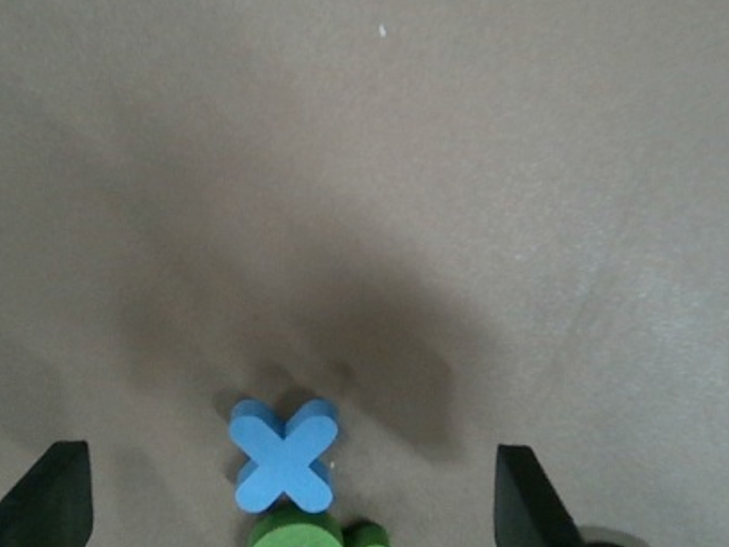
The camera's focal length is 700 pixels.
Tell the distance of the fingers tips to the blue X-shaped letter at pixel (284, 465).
My estimate: 1.2 cm.
